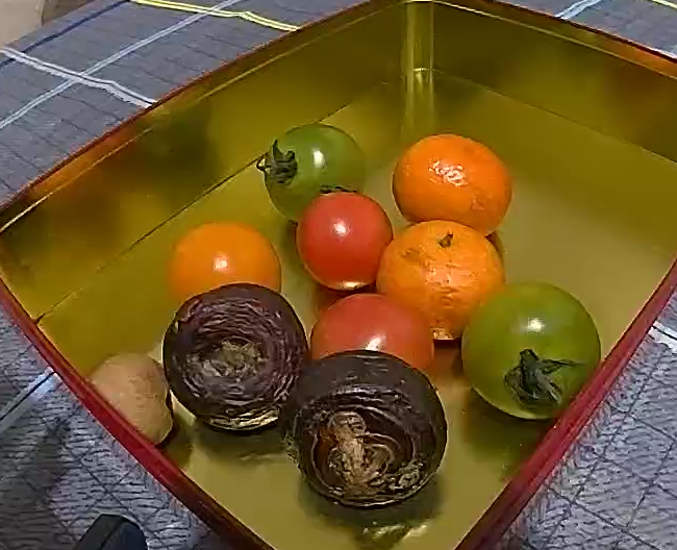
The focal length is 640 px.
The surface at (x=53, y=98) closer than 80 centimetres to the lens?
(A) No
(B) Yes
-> B
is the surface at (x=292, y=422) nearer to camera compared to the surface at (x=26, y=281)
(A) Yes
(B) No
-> A
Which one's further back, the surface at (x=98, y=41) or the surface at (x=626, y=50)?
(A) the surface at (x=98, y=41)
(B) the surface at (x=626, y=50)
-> A
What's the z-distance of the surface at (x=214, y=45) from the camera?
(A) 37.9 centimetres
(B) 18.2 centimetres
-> A
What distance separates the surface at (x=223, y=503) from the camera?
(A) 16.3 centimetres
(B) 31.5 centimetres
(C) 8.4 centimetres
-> A
